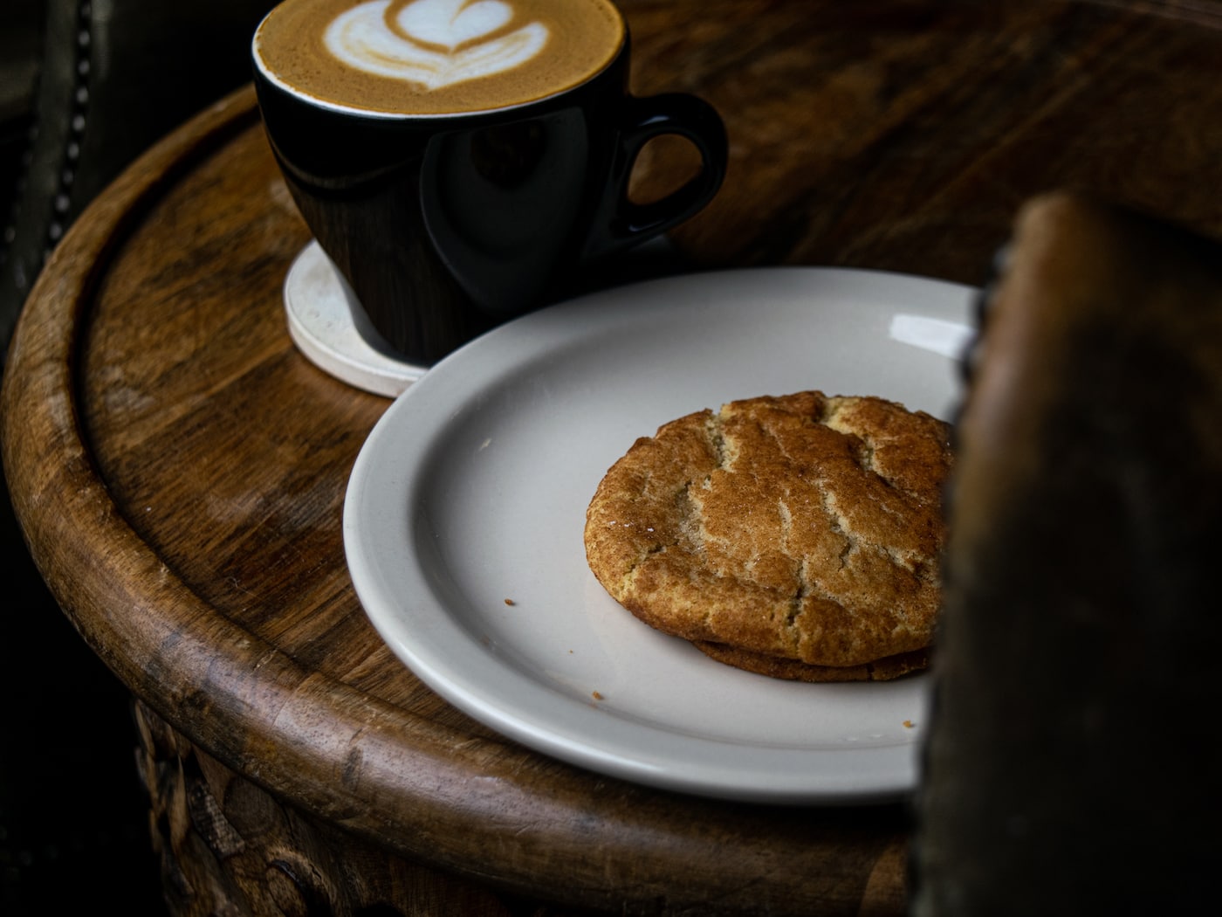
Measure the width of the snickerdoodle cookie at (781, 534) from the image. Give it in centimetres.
Approx. 8.0 centimetres
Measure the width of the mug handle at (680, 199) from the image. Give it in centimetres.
Approx. 2.9 centimetres
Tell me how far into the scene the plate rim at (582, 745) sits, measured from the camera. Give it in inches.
Approx. 14.3 inches
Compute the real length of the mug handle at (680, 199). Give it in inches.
Approx. 1.9 inches
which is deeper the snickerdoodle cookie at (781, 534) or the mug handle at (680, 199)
The mug handle
